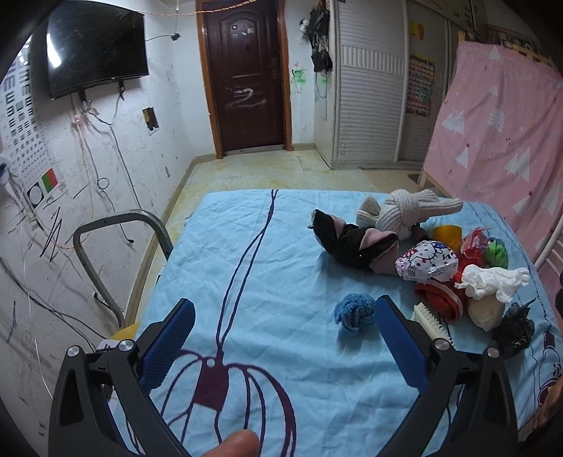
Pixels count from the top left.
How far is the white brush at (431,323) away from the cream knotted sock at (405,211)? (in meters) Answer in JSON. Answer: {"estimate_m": 0.128}
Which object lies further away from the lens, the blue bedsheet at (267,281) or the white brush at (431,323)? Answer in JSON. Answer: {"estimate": "blue bedsheet"}
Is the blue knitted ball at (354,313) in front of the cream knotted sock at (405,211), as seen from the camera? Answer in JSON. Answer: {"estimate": true}
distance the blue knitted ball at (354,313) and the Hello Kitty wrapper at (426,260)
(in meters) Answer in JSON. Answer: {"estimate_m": 0.081}
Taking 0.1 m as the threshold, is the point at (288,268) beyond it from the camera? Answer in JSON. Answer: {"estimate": true}
